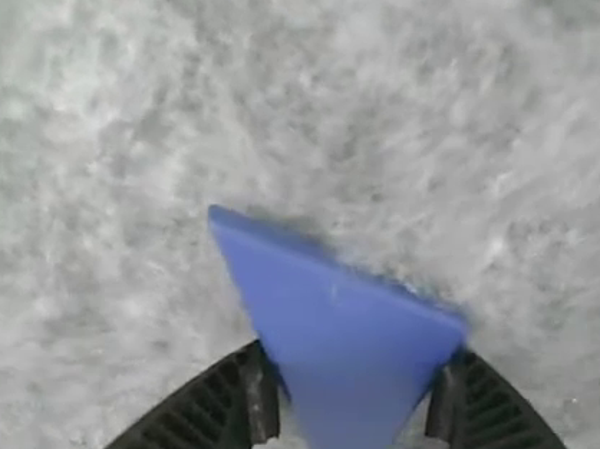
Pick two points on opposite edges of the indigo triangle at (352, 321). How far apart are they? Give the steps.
True size ≈ 2.8 cm
Edge pixels: (272, 359), (414, 293)
Size in the image = √((414 - 272)² + (359 - 293)²) = 157 px
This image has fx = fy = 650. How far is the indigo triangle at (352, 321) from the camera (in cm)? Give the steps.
Distance = focal length · true size / size in the image = 650 · 2.8 / 157 = 11.6 cm
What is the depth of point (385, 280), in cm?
11.1
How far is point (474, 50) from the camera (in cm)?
9.5
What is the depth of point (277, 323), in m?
0.110
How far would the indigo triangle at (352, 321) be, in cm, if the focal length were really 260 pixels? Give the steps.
Distance = focal length · true size / size in the image = 260 · 2.8 / 157 = 4.6 cm
